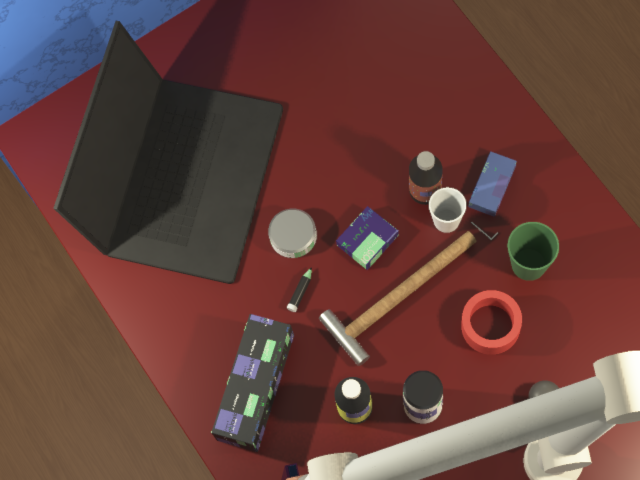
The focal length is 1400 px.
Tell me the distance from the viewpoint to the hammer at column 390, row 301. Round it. about 2.5 meters
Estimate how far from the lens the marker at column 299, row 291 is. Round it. about 2.5 meters
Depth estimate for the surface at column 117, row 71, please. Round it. about 2.5 meters
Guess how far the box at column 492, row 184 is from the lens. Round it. about 2.5 meters
